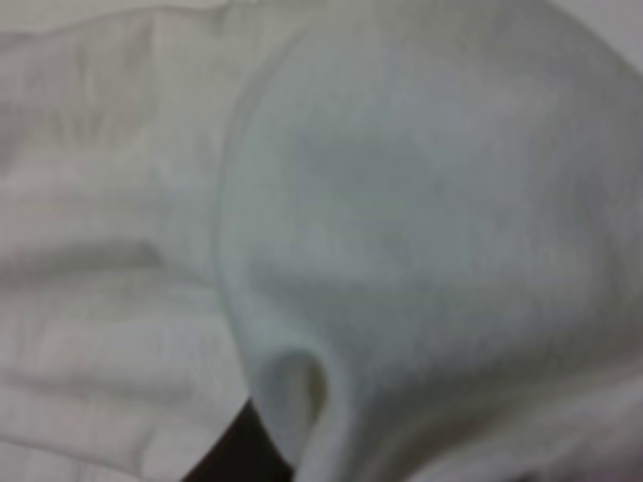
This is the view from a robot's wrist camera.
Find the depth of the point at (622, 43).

It's about 189 millimetres away.

